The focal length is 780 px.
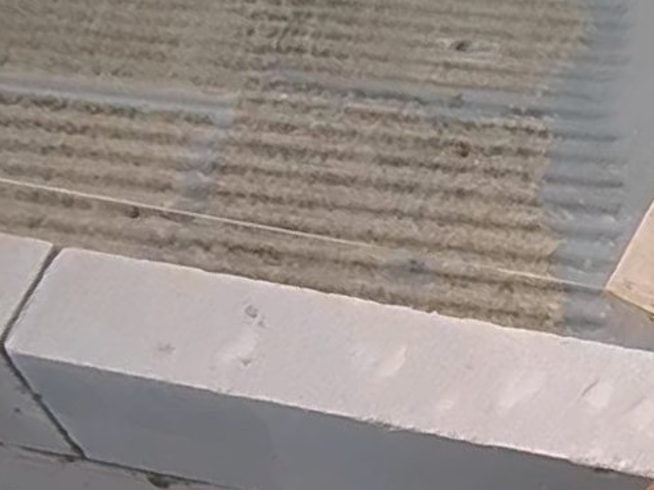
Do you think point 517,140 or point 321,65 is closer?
point 517,140

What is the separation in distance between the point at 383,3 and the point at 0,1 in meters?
1.067

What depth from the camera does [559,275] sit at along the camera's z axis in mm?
1534

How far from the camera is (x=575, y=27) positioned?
206.4cm

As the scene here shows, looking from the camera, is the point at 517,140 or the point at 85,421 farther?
the point at 517,140

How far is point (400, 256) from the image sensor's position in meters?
1.610

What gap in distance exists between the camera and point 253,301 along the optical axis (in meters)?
0.598

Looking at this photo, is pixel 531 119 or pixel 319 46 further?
pixel 319 46

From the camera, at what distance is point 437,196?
66.75 inches

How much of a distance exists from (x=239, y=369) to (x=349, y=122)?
53.80 inches

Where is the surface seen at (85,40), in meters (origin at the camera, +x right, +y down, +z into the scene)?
(-0.632, -0.539, 2.218)

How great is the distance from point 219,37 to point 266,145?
0.460 metres

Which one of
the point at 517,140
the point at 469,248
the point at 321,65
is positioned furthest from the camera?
the point at 321,65

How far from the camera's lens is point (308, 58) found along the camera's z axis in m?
2.055

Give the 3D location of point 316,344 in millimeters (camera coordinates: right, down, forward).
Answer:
(-7, 73, 574)

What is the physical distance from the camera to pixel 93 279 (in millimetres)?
608

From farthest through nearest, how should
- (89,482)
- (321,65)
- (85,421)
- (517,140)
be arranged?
(321,65)
(517,140)
(89,482)
(85,421)

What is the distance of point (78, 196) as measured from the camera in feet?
5.920

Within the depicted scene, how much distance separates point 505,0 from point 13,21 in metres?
1.327

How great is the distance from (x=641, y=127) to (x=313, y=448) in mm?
1347

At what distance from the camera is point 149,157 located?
6.078 feet

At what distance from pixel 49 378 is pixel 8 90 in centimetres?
159.1

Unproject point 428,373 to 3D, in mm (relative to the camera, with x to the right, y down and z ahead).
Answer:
(73, 92, 553)
